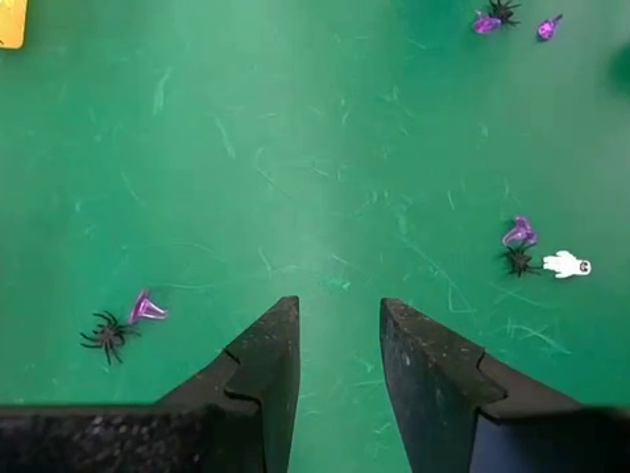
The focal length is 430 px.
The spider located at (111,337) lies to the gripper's left.
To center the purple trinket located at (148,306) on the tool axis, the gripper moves 4 in to the left and 3 in down.
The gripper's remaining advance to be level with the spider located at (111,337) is 5 in.
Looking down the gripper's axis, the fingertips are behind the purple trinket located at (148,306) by 6 in.
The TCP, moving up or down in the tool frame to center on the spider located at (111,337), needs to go 4 in down.
